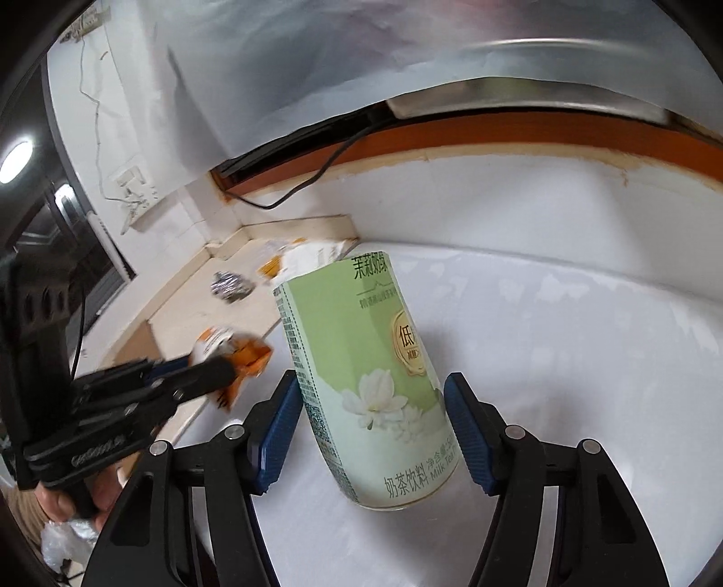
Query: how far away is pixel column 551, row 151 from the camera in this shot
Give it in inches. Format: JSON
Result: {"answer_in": 6.4}
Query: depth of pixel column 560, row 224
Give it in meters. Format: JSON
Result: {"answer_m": 0.201}
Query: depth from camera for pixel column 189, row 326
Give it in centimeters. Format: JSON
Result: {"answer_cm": 42.3}
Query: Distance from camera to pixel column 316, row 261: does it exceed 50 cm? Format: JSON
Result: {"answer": false}
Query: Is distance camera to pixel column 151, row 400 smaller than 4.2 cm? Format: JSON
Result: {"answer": false}
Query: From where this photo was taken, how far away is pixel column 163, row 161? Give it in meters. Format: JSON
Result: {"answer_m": 0.418}
